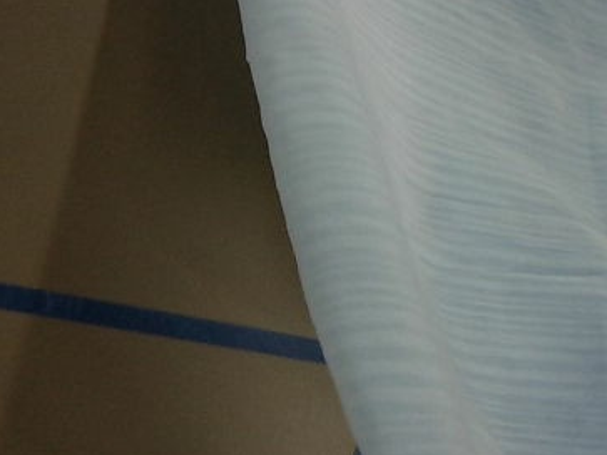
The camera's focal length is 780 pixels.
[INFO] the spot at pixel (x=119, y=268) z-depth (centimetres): 31.1
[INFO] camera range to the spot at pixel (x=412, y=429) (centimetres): 16.1
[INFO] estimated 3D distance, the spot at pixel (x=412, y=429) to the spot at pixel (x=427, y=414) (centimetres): 0.5
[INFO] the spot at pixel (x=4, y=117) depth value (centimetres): 29.5
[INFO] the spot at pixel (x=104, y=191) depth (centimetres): 30.4
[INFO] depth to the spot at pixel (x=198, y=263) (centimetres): 31.6
